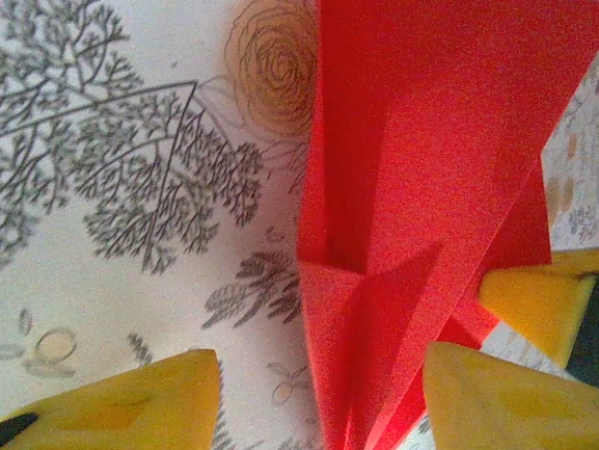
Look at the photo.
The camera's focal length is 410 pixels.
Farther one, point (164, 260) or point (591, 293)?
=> point (591, 293)
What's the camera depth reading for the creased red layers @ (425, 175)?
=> approx. 0.117 m
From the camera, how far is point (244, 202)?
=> approx. 0.115 m
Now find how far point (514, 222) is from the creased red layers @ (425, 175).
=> approx. 0.063 m
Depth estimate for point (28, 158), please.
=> approx. 0.081 m
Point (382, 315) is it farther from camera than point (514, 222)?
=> no
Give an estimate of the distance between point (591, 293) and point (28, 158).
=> approx. 0.169 m
